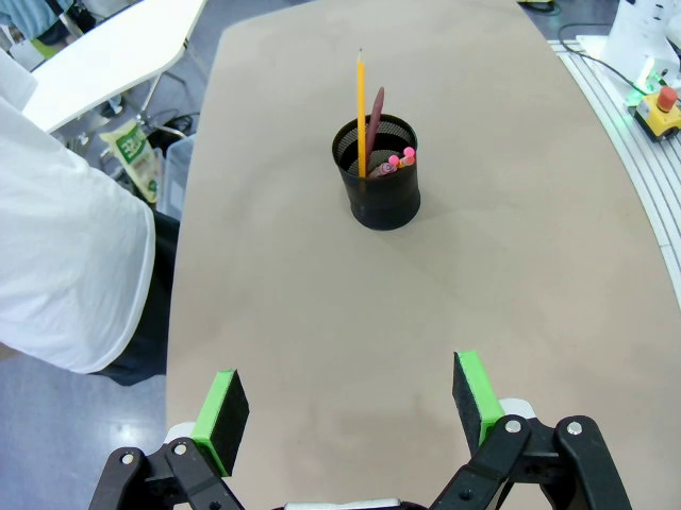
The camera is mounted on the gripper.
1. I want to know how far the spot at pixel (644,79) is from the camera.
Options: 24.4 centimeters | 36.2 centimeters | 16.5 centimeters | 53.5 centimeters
53.5 centimeters
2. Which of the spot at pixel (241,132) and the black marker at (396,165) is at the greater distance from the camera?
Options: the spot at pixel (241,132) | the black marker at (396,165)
the spot at pixel (241,132)
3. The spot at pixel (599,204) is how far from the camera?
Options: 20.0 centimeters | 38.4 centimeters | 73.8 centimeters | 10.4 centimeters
38.4 centimeters
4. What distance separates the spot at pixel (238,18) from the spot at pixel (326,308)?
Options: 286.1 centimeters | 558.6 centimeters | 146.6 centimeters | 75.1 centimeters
286.1 centimeters
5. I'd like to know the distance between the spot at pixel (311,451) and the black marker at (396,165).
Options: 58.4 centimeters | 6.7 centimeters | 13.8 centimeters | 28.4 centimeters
28.4 centimeters
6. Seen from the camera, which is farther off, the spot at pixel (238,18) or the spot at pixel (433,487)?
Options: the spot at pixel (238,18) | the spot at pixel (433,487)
the spot at pixel (238,18)
